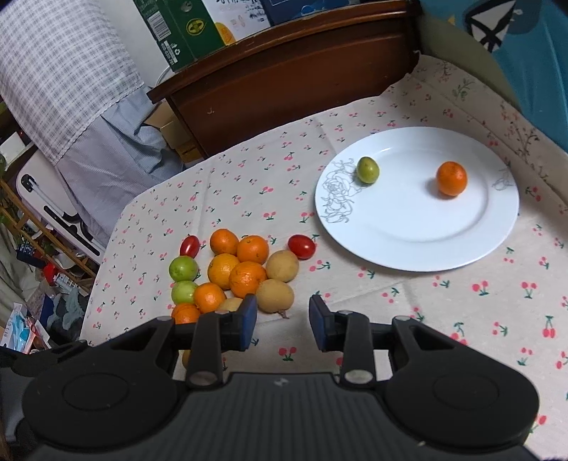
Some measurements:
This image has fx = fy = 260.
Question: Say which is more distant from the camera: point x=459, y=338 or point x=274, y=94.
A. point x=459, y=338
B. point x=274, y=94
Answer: B

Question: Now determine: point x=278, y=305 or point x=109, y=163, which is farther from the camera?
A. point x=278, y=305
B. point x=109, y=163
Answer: B

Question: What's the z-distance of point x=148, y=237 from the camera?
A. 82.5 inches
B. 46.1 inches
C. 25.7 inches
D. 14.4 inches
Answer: D

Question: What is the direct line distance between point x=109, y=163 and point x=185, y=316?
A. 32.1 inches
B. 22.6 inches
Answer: B

